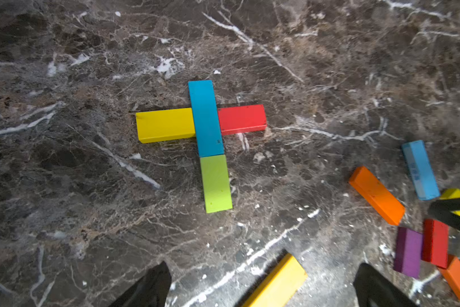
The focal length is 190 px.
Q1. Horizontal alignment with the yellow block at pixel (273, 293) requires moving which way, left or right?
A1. Right.

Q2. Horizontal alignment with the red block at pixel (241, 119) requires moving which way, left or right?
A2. Left.

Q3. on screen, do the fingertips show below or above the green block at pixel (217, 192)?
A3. Below.

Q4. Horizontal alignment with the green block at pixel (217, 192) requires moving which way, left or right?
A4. Left.

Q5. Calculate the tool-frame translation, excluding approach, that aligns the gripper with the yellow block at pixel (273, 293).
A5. Right: 1.7 centimeters; down: 12.9 centimeters.

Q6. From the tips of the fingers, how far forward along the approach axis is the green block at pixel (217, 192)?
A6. 11.8 centimeters.

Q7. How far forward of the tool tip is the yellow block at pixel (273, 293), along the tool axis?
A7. 6.7 centimeters.

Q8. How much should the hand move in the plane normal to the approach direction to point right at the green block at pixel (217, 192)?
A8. Left: 4.8 centimeters; down: 3.7 centimeters.

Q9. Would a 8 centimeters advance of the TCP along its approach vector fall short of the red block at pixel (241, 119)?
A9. Yes.

